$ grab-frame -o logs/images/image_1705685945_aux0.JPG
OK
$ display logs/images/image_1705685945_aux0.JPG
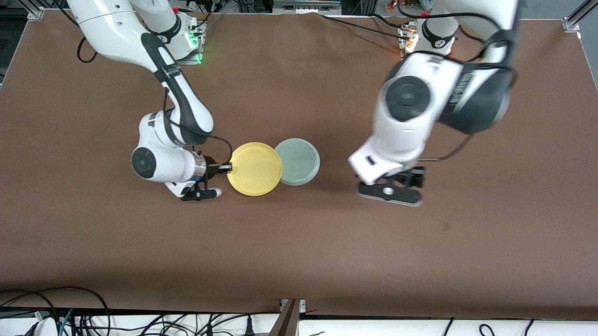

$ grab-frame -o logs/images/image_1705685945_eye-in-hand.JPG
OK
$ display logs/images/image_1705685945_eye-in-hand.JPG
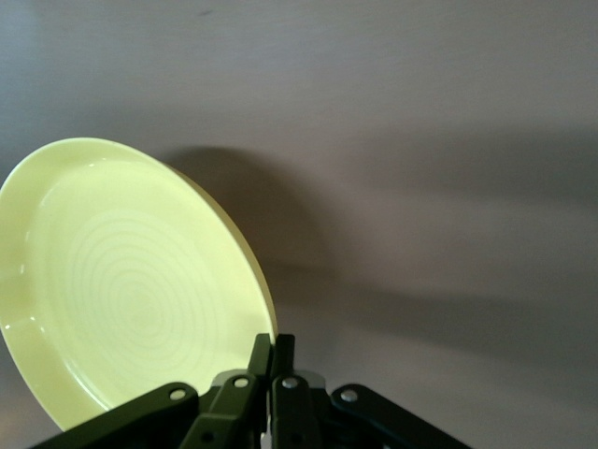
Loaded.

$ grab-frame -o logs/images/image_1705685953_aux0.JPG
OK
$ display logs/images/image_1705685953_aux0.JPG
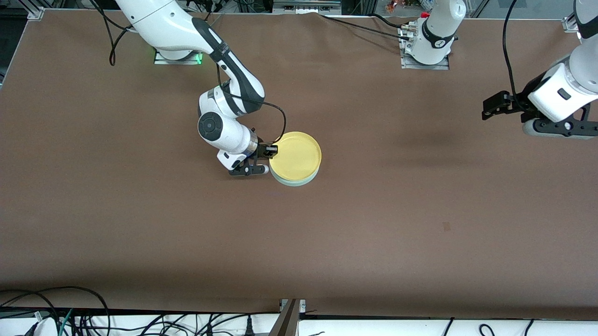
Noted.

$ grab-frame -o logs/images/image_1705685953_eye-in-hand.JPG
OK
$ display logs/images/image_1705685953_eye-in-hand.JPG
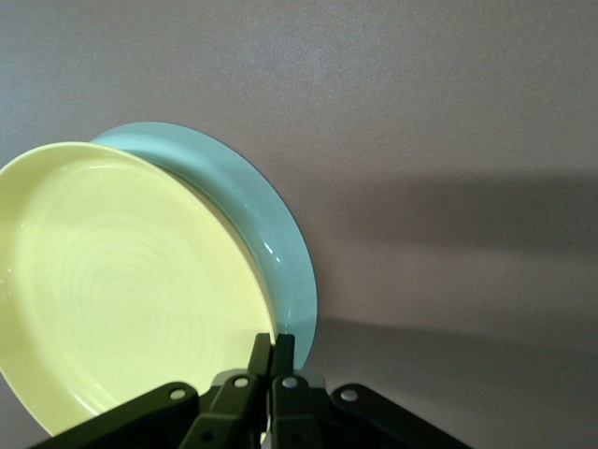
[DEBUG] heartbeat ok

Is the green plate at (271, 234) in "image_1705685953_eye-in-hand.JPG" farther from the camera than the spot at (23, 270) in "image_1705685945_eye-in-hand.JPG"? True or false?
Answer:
false
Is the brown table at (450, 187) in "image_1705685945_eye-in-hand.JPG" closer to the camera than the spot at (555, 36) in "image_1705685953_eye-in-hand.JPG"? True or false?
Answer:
false
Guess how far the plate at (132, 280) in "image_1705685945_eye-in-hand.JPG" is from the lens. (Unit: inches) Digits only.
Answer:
7.8
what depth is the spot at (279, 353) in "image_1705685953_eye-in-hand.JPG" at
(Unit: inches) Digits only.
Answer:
5.4
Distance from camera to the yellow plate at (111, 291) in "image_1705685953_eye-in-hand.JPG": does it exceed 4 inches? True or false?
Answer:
true
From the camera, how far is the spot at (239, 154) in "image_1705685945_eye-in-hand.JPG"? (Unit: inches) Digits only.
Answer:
8.2
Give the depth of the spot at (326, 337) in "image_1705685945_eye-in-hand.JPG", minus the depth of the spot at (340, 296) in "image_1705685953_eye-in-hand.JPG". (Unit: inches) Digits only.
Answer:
2.3
